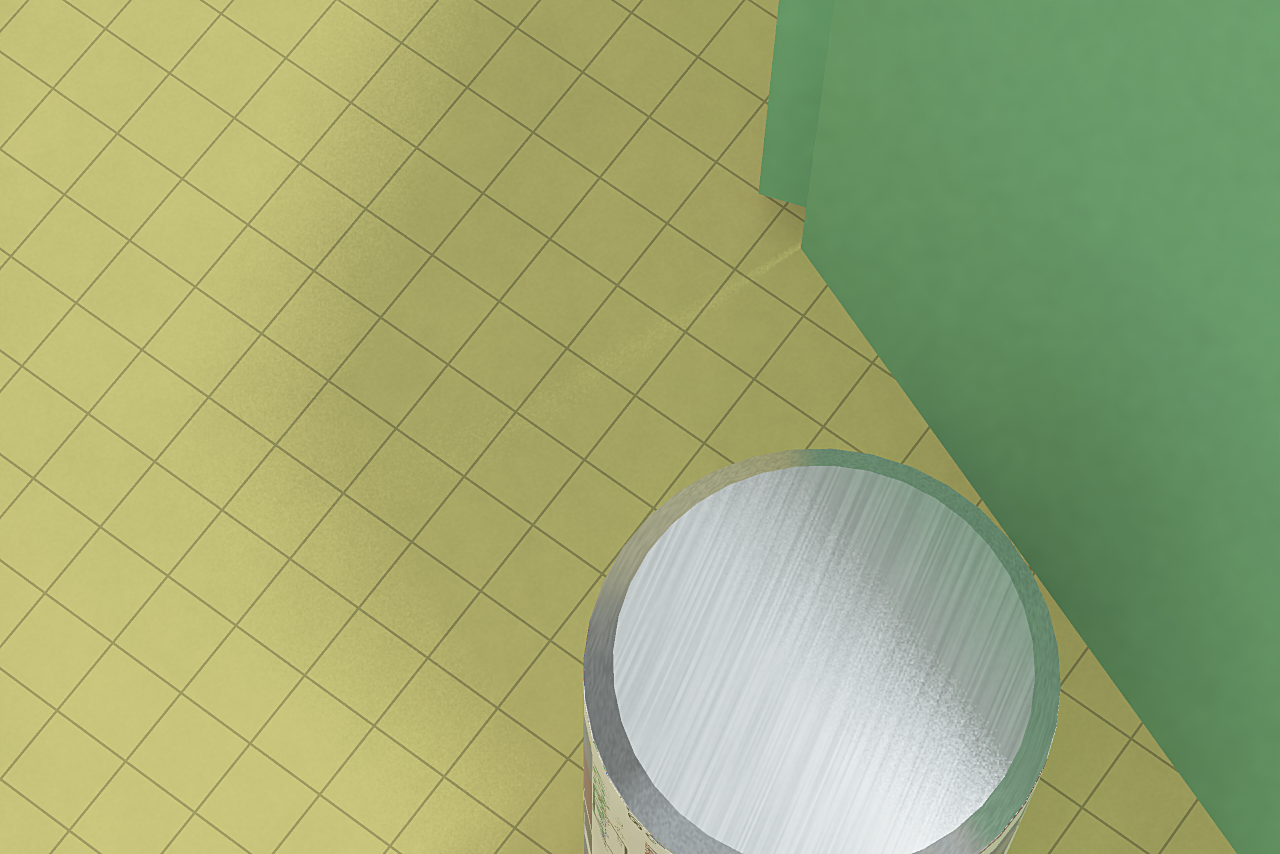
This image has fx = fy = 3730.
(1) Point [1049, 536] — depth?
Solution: 62.6 cm
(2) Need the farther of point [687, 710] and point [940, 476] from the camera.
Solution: Point [940, 476]
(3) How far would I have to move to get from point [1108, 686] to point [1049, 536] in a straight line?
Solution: 3.1 cm
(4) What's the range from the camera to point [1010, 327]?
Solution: 58.4 cm
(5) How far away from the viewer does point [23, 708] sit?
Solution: 63.4 cm
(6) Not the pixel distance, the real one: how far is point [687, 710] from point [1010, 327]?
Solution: 10.6 cm
